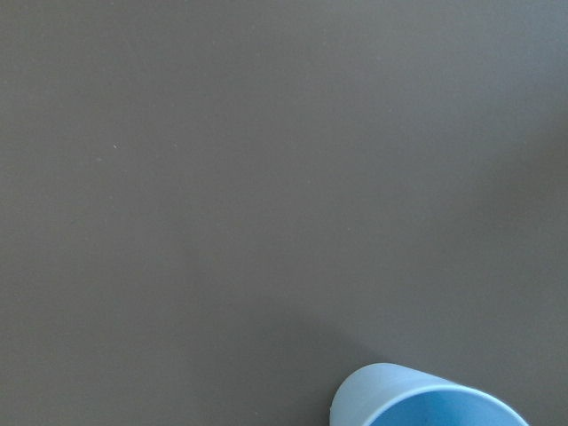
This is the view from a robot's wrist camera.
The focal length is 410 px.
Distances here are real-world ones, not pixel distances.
The segment joining the spot at <400, 214> and the spot at <486, 256> has a length of 54 mm.
Taking depth into account, the spot at <122, 291> and the spot at <7, 124> are 117 mm apart.
From where the picture was taken, the spot at <445, 88> is about 246 mm away.
Seen from the camera, the spot at <347, 258> lies at a depth of 231 mm.
